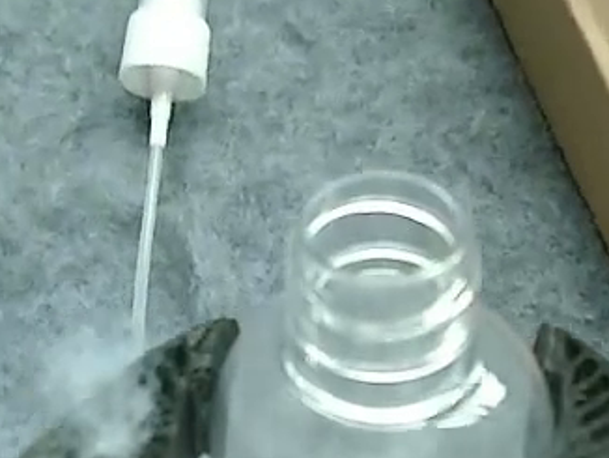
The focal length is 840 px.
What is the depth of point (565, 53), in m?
0.214
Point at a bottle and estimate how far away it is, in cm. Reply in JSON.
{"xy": [383, 421], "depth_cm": 9.8}
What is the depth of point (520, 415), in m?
0.102
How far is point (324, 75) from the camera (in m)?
0.239
